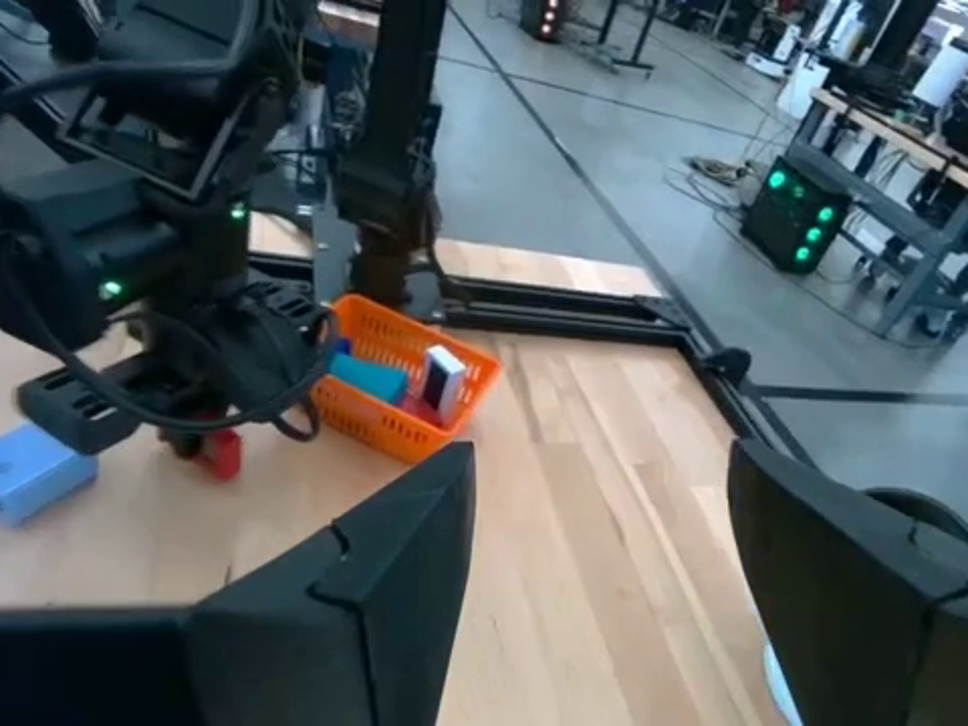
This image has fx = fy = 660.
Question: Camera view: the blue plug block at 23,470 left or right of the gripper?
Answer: left

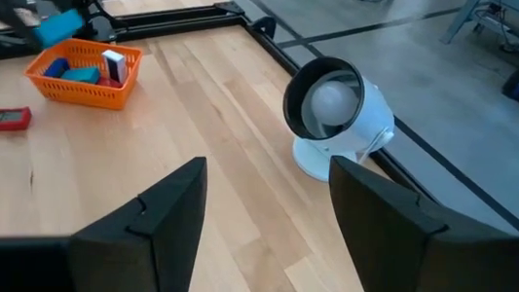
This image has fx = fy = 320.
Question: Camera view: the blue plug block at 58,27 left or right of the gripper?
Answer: left

